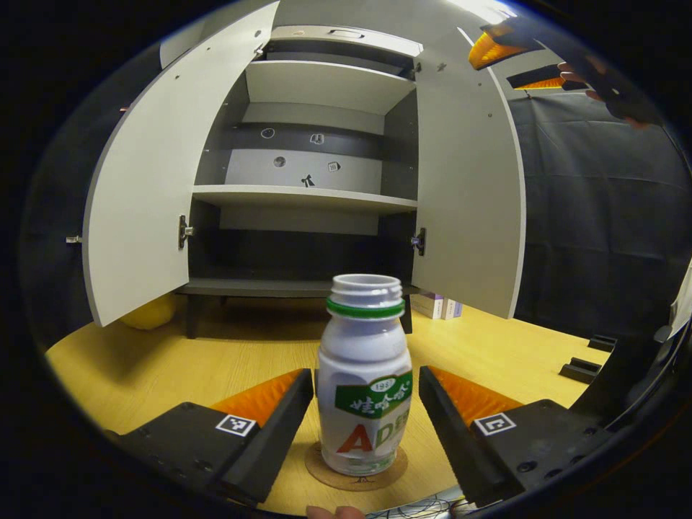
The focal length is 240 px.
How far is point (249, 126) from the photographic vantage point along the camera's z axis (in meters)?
0.598

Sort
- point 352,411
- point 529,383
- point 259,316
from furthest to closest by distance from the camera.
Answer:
point 259,316 → point 529,383 → point 352,411

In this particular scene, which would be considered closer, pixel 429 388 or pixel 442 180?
pixel 429 388

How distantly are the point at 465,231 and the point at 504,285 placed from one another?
12.0 centimetres

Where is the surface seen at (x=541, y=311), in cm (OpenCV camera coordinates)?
(104.2, 31.5, 87.7)

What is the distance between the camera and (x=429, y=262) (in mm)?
416

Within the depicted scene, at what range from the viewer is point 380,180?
0.733m

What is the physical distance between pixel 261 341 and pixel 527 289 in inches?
52.40

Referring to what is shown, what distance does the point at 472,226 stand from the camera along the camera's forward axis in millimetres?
310

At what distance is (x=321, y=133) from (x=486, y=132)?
567 millimetres

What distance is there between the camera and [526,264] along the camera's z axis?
1.006 m

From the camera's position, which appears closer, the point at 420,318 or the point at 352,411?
the point at 352,411

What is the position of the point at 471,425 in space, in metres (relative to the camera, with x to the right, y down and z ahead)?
(0.050, 0.079, 0.060)

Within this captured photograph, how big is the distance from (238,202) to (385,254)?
41.8cm

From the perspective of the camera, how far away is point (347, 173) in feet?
2.314

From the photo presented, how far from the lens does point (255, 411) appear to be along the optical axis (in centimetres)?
8.6

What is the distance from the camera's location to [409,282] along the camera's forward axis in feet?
1.612

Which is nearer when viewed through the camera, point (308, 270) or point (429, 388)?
point (429, 388)

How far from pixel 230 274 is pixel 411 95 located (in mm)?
757

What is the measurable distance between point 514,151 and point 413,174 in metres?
0.320

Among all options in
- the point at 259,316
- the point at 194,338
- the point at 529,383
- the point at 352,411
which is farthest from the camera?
the point at 259,316

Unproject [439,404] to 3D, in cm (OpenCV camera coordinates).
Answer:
(4.7, 8.6, 9.1)

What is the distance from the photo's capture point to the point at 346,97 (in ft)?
1.952
